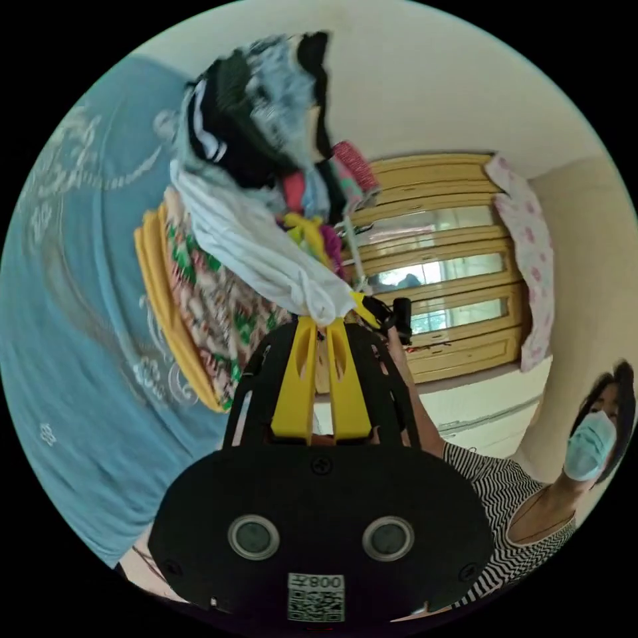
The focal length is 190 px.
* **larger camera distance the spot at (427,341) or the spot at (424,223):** spot at (427,341)
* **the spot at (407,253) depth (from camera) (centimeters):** 165
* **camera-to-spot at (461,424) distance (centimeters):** 176
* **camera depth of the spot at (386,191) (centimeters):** 147
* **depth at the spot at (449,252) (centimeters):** 154
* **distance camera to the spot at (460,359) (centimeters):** 173
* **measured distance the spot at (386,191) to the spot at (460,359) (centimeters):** 195
